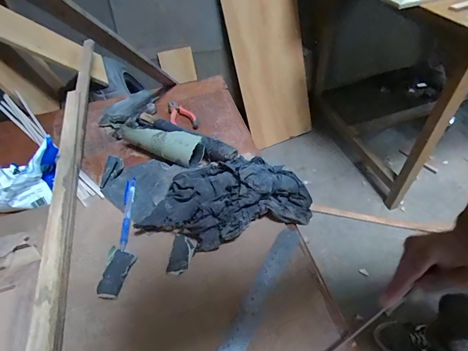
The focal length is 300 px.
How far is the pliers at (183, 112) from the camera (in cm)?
63.8
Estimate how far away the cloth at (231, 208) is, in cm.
45.1
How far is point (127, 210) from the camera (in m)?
0.460
